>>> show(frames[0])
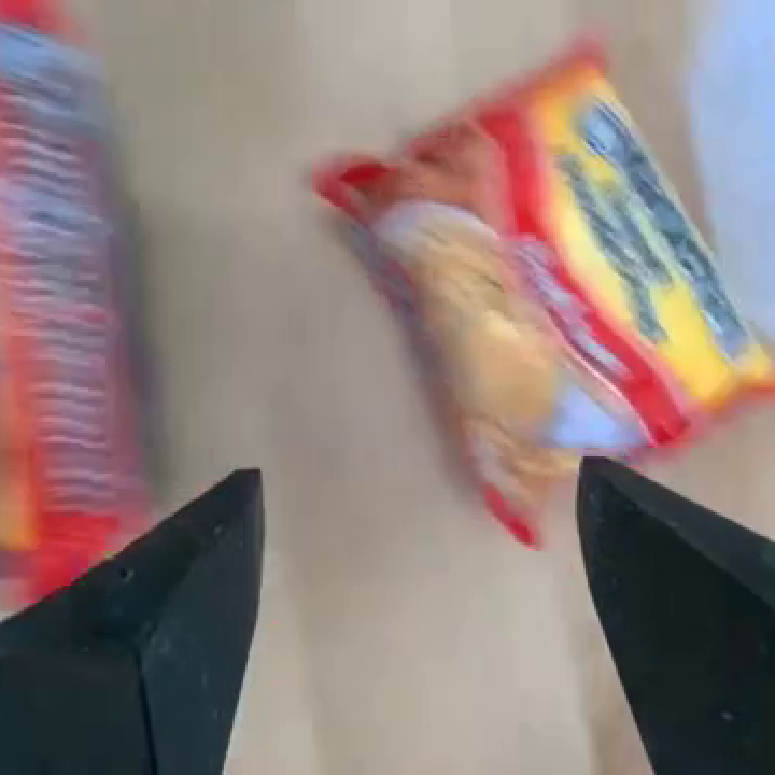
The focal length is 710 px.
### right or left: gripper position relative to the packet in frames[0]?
left

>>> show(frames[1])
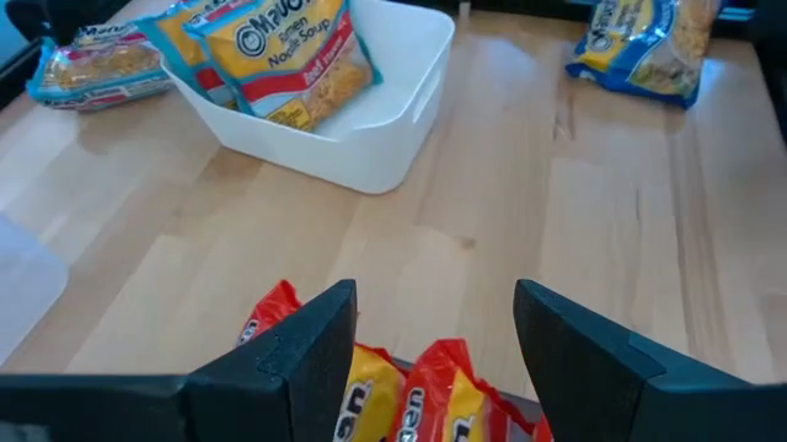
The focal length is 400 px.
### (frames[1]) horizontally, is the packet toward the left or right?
right

